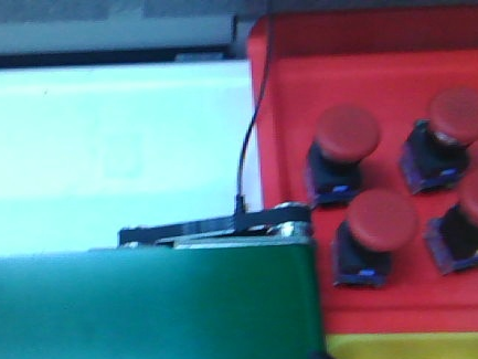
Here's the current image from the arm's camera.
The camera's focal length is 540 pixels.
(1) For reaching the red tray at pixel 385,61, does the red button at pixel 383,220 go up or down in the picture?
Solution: Up.
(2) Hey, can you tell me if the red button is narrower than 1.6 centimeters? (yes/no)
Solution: No.
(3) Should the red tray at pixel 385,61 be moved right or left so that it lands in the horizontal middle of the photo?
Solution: Left.
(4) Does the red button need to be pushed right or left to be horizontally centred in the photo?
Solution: Left.
